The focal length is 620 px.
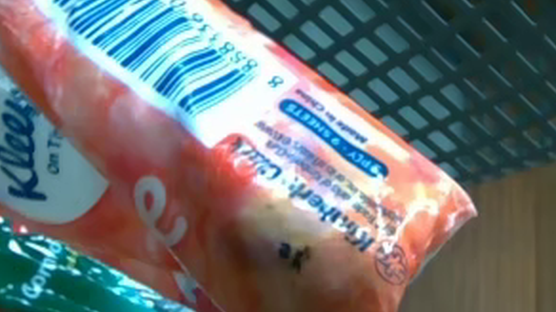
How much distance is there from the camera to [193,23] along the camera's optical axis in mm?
92

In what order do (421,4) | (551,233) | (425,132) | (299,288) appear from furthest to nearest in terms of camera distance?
1. (551,233)
2. (425,132)
3. (421,4)
4. (299,288)

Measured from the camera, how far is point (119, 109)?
86 mm

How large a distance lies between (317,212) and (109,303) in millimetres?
324

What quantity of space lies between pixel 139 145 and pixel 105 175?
1.1 centimetres

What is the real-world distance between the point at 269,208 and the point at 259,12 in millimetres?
413

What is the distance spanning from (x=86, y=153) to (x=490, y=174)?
490 mm

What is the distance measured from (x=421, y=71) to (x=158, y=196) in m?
0.40

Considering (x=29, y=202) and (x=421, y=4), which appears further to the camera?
(x=421, y=4)

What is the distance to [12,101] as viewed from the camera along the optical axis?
102mm

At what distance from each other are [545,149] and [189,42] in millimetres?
460

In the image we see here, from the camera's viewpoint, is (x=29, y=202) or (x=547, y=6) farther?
(x=547, y=6)

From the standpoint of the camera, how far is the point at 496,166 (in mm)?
521

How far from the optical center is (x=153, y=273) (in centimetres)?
10.4

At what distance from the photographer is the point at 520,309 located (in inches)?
26.34

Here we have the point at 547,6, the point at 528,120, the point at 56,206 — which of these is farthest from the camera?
the point at 528,120

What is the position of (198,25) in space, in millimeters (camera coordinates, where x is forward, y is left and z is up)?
(92, 12, 20)

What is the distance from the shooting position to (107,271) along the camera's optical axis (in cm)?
38.0

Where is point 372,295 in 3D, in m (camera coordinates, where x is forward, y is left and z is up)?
(0.074, -0.011, -0.016)

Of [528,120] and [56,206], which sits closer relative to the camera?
[56,206]

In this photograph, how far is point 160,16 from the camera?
92 millimetres

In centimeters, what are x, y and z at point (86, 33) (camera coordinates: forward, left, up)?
(9.0, 2.8, 1.8)

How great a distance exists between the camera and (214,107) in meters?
0.08
